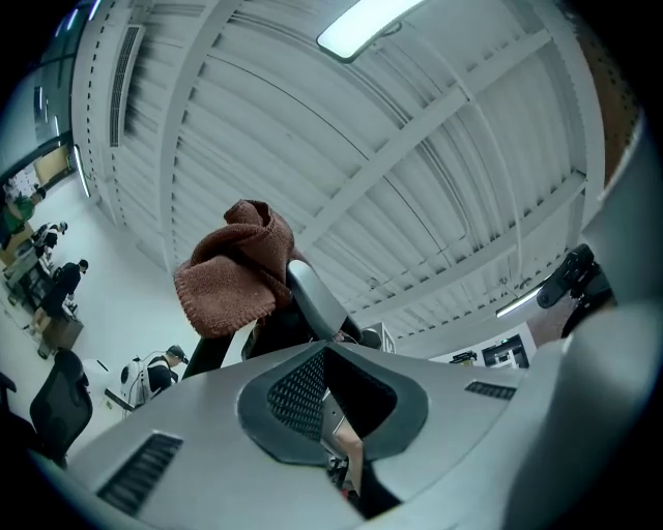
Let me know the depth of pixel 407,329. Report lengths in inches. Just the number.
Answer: 106.3
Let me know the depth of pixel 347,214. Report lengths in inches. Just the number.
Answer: 51.4
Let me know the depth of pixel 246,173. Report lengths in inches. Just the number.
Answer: 45.0
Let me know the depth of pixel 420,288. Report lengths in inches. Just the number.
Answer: 69.1
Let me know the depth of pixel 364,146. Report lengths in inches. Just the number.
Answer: 36.0
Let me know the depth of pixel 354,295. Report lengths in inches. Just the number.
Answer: 83.4
